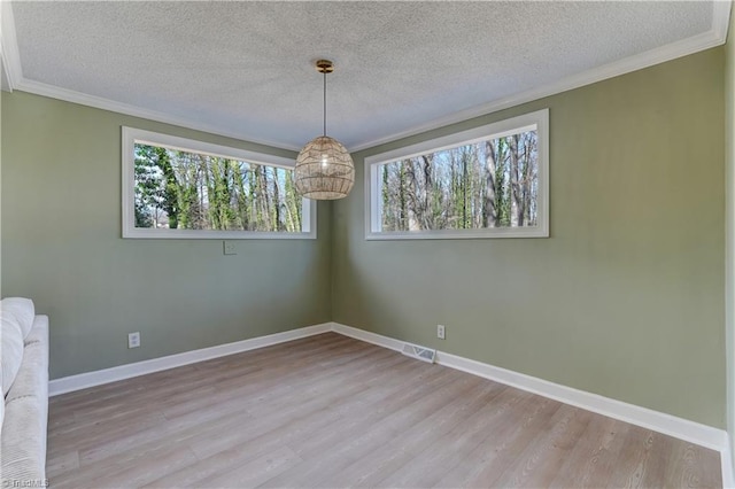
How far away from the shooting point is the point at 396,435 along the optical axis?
2217 millimetres

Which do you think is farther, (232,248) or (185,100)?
(232,248)

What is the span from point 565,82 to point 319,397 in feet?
10.2

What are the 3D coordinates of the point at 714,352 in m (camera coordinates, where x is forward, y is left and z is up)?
(2.10, -2.10, -0.66)

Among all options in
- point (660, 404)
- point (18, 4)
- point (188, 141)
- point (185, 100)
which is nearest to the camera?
point (18, 4)

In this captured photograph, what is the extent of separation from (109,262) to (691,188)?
175 inches

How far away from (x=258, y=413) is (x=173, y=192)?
7.70 feet

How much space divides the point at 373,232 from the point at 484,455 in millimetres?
2715

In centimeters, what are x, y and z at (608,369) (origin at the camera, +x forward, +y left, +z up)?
(248, -172, -89)

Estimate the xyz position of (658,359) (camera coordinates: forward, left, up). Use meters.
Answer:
(2.29, -1.92, -0.76)

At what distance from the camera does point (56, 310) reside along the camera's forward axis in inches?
111

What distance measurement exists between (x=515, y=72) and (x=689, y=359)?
2228mm

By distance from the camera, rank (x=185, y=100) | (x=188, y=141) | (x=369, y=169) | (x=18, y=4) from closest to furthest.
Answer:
(x=18, y=4), (x=185, y=100), (x=188, y=141), (x=369, y=169)

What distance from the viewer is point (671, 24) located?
1.98m

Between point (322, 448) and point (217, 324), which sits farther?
point (217, 324)

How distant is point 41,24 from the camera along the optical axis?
1.95 meters

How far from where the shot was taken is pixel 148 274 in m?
3.29

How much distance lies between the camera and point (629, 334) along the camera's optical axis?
94.5 inches

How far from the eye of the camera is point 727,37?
196 centimetres

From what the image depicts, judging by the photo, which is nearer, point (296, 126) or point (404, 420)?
point (404, 420)

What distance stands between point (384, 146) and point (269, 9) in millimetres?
2451

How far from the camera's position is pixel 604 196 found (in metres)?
2.51

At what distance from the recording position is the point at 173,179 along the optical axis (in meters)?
3.53
